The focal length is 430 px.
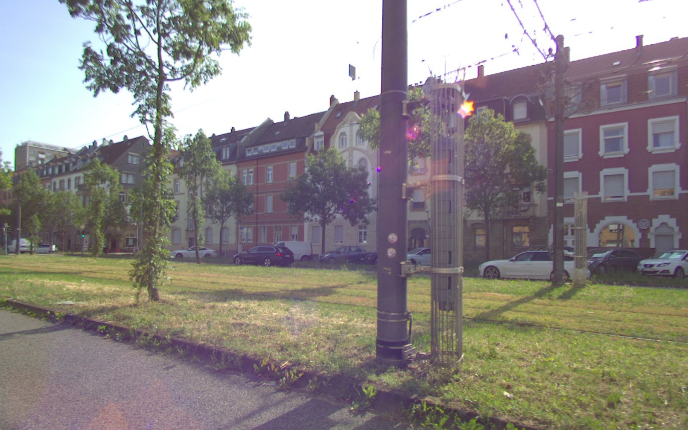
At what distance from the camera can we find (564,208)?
14.7 m

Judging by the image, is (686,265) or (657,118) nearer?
(686,265)

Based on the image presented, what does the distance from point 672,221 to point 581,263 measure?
16.2 metres

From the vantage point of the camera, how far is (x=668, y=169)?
98.0 feet

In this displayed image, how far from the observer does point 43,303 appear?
28.4ft

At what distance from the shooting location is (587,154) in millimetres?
32490

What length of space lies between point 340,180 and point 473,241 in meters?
12.6

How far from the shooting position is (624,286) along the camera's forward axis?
46.6 ft

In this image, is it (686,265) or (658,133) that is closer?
(686,265)

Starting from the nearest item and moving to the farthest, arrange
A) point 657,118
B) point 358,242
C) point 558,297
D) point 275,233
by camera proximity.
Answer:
point 558,297
point 657,118
point 358,242
point 275,233

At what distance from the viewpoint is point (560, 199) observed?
1459cm

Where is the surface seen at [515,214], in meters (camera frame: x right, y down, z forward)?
(13.21, 0.02, 33.88)

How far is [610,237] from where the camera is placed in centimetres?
3591

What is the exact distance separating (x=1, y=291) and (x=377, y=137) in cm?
1170

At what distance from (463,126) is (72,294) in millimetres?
10273

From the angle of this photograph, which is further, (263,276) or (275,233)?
(275,233)

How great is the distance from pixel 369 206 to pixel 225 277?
17.7 m

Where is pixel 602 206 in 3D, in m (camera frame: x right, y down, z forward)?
(18.40, -0.57, 31.74)

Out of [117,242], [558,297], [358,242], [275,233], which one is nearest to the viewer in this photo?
[558,297]

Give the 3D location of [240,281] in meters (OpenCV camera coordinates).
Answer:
(-3.98, 2.49, 16.06)

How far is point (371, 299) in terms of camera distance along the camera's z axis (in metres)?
10.7

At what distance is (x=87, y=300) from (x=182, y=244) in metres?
53.0

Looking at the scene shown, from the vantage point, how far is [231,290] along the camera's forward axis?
499 inches
